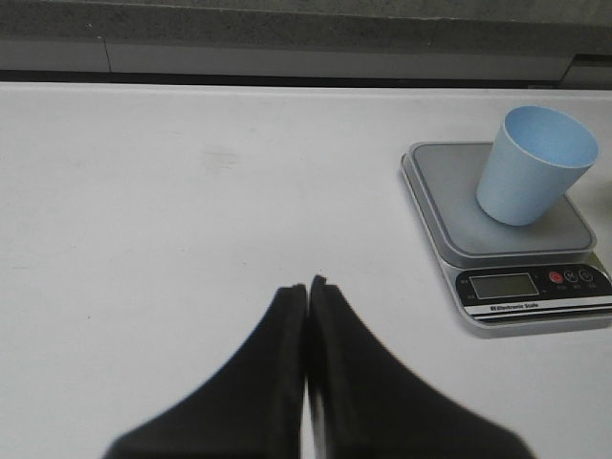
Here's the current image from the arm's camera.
camera distance point (355, 20) minus point (497, 411) - 18.9 cm.
camera distance point (582, 198) minus point (47, 367) - 17.9 cm.
camera distance point (364, 177) minus point (193, 345) - 14.5 cm.
point (273, 287) depth value - 39.0 cm.
